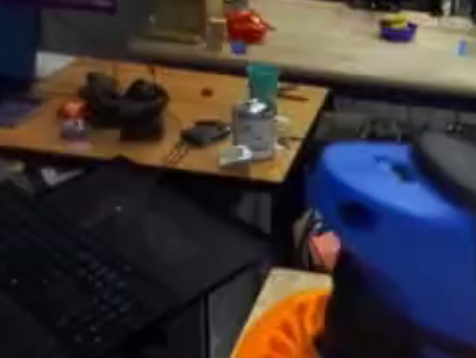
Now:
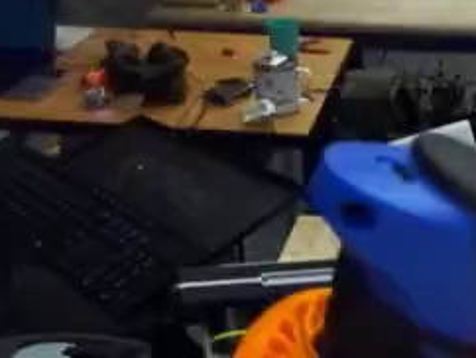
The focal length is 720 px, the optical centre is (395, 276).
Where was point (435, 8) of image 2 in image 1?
[410, 64]
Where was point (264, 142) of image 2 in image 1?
[238, 188]
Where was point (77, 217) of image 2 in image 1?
[54, 256]
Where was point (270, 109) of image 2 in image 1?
[247, 154]
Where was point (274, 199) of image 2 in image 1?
[245, 252]
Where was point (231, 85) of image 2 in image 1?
[208, 127]
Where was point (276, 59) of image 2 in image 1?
[255, 107]
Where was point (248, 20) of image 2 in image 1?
[228, 61]
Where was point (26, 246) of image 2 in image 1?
[2, 283]
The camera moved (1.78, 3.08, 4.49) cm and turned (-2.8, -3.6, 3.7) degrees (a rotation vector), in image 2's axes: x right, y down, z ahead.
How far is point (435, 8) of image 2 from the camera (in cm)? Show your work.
In image 1: (410, 64)
Lens distortion: small
Corrected for the turn = (410, 64) rotated by (2.8, 3.6, -3.7) degrees = (441, 23)
Shift in y = 23 - 8 = 15 px
Pixels from centre = 23 - 276 = -253 px
Depth = (focal length * move down - pixels from centre * move ahead) / shift = (720 * 3.08 - (-253) * 4.49) / 15 = (2217.6 - (-1135.97)) / 15 = 3353.57 / 15 = 223.6 cm
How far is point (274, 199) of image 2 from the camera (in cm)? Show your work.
In image 1: (245, 252)
Lens distortion: small
Corrected for the turn = (245, 252) rotated by (2.8, 3.6, -3.7) degrees = (289, 225)
Shift in y = 225 - 199 = 26 px
Pixels from centre = 225 - 276 = -51 px
Depth = (focal length * move down - pixels from centre * move ahead) / shift = (720 * 3.08 - (-51) * 4.49) / 26 = (2217.6 - (-228.99)) / 26 = 2446.59 / 26 = 94.1 cm
